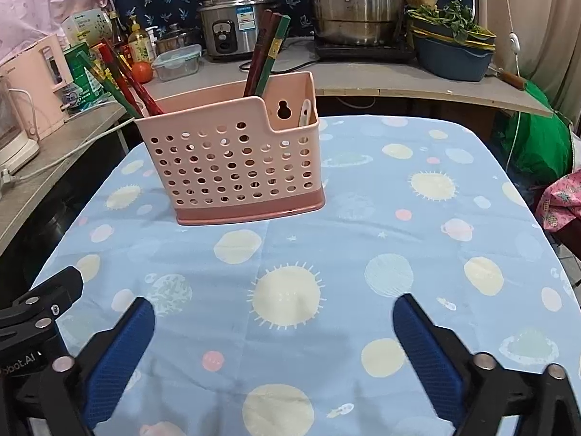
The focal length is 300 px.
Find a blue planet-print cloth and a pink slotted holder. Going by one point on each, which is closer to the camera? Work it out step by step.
Blue planet-print cloth: pixel (273, 396), depth ≈ 20.0 cm
Pink slotted holder: pixel (228, 160), depth ≈ 29.7 cm
Comparison: 20.0 < 29.7
Answer: blue planet-print cloth
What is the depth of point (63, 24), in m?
0.725
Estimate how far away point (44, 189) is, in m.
0.387
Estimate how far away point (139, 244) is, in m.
0.345
